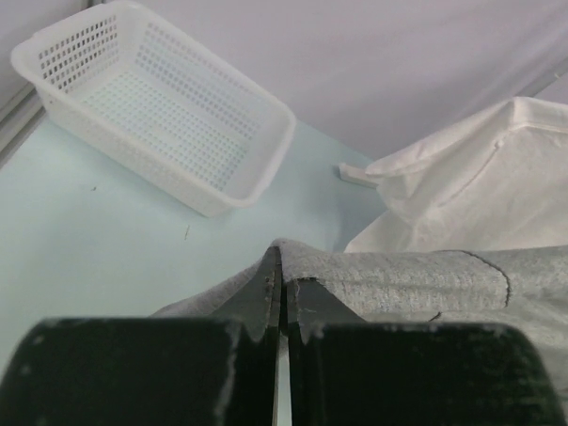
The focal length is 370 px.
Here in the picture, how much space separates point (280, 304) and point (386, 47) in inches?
27.58

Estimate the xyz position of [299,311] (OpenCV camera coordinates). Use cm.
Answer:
(0.3, 2.2, 8.3)

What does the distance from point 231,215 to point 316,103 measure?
13.67 inches

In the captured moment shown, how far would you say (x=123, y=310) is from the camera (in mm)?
442

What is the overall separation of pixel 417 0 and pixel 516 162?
1.072 feet

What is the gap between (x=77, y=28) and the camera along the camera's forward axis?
19.88 inches

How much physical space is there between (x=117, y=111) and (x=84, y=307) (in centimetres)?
31.6

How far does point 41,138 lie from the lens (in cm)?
50.2

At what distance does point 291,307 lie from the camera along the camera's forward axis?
8.8cm

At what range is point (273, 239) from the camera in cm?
61.1

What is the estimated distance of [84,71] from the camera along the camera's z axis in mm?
560

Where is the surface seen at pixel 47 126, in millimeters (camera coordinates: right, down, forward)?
(-332, -121, 515)

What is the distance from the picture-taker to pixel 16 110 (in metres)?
0.492

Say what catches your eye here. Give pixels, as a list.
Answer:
- grey cloth [436, 284]

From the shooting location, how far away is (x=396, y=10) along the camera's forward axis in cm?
62.5

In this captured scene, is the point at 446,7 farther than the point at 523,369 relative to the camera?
Yes

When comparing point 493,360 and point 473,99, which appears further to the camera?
point 473,99

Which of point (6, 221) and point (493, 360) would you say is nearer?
point (493, 360)
